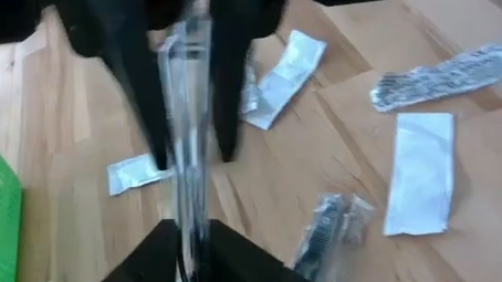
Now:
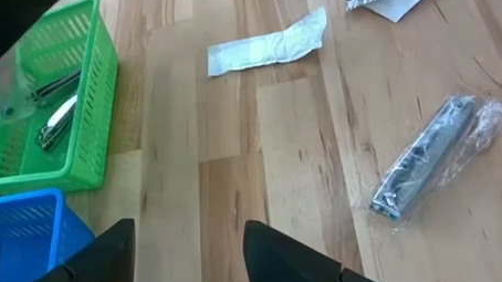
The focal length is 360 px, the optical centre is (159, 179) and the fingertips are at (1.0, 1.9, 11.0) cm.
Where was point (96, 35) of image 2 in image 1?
out of view
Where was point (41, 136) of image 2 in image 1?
out of view
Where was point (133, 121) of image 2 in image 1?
[41, 249]
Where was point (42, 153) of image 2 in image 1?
out of view
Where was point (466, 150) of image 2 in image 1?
[345, 247]
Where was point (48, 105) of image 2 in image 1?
out of view
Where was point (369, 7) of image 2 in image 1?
[242, 118]
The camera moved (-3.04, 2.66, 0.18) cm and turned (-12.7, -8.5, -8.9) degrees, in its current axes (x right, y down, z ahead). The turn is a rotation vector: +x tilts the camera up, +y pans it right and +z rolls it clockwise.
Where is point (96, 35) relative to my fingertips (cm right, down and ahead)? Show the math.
Match in image 1: out of view, so can't triangulate
Estimated depth ≈ 26.8 cm
Right of the camera = (x − centre x) × depth ÷ focal length = (96 − 159) × 26.8 ÷ 360 = -4.7 cm
Down from the camera = (y − centre y) × depth ÷ focal length = (35 − 179) × 26.8 ÷ 360 = -10.7 cm
Offset = (right, down, depth) − fingertips = (-4.7, -10.7, 26.8) − (1.0, 1.9, 11.0) = (-5.7, -12.6, 15.8) cm
Between the fingers? no
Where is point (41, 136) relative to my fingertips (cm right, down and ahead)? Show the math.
Match in image 1: out of view, so can't triangulate
Estimated depth ≈ 30.5 cm
Right of the camera = (x − centre x) × depth ÷ focal length = (41 − 159) × 30.5 ÷ 360 = -10.0 cm
Down from the camera = (y − centre y) × depth ÷ focal length = (136 − 179) × 30.5 ÷ 360 = -3.6 cm
Offset = (right, down, depth) − fingertips = (-10.0, -3.6, 30.5) − (1.0, 1.9, 11.0) = (-11.0, -5.5, 19.5) cm
Between the fingers? no
